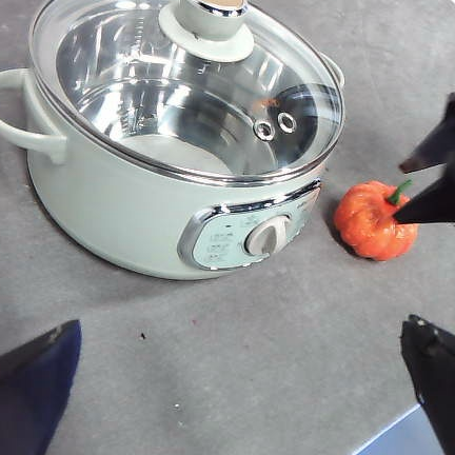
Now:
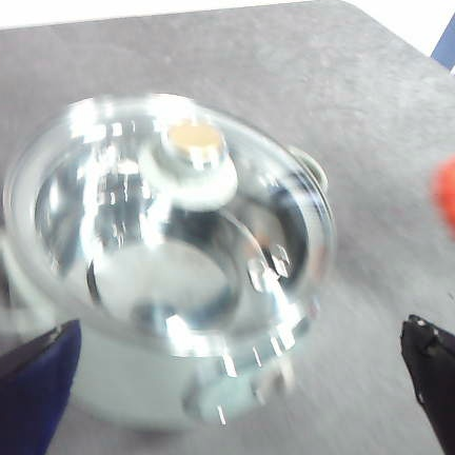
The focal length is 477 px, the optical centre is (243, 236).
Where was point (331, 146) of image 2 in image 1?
[355, 79]
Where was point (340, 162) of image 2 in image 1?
[362, 94]
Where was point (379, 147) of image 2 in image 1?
[404, 87]
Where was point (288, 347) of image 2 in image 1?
[282, 201]
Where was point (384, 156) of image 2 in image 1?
[408, 95]
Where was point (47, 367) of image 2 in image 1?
on the gripper
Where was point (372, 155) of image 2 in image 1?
[395, 92]
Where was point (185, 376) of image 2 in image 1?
[182, 211]
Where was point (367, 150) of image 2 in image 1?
[391, 87]
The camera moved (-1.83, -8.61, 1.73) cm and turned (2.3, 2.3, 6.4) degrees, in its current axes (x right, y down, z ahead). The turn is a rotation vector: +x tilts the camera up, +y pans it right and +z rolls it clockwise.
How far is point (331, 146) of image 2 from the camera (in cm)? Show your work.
Match in image 1: (355, 79)
Lens distortion: small
Without the rotation = (355, 79) rotated by (-2.3, -2.3, -6.4) degrees = (317, 91)
Disparity in y = 91 - 146 = -55 px
Pixels from centre = 91 - 236 = -145 px
Depth = (focal length × move down - pixels from centre × move ahead) / disparity = (477 × (-8.61) - (-145) × 1.73) / (-55) = (-4106.97 - (-250.85)) / (-55) = -3856.12 / (-55) = 70.1 cm
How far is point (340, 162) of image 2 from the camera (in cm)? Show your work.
Match in image 1: (362, 94)
Lens distortion: small
Without the rotation = (362, 94) rotated by (-2.3, -2.3, -6.4) degrees = (326, 105)
Disparity in y = 105 - 162 = -57 px
Pixels from centre = 105 - 236 = -131 px
Depth = (focal length × move down - pixels from centre × move ahead) / disparity = (477 × (-8.61) - (-131) × 1.73) / (-57) = (-4106.97 - (-226.63)) / (-57) = -3880.34 / (-57) = 68.1 cm
